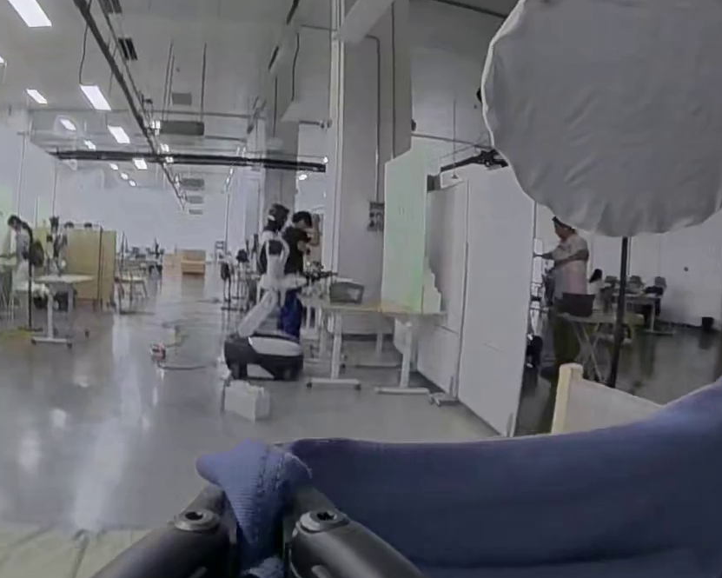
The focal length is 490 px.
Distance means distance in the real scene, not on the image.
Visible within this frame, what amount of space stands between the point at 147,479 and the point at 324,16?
6.573 m

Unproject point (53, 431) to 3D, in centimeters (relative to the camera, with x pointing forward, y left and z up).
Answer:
(255.9, 185.2, -91.2)

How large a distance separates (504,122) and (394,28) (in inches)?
226.71

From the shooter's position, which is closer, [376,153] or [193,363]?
[193,363]

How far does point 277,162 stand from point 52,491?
591.1cm

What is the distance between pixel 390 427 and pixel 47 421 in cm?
231.7

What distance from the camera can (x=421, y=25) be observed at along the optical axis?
21.637 feet

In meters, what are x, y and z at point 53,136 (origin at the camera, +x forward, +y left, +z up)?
(6.390, 4.685, 2.393)

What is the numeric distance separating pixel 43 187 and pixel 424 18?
6.219 meters

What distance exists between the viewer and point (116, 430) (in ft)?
9.073

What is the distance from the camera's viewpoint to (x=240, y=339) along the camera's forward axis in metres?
4.298

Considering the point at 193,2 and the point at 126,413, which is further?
the point at 193,2

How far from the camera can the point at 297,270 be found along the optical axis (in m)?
4.428

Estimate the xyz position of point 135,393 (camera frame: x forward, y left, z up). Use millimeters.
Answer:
(3533, 1730, -838)

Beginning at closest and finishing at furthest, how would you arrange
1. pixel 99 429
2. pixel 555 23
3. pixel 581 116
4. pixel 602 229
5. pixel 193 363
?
1. pixel 555 23
2. pixel 581 116
3. pixel 602 229
4. pixel 99 429
5. pixel 193 363

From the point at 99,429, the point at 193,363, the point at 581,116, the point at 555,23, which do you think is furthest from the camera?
the point at 193,363

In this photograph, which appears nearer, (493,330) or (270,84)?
(493,330)

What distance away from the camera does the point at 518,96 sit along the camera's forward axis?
4.106ft

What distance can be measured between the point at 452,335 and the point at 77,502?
304.3 centimetres

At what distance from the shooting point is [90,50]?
596.6cm

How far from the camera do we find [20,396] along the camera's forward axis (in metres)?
3.024

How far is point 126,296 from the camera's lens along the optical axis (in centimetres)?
653.4

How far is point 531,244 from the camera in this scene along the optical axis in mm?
2953
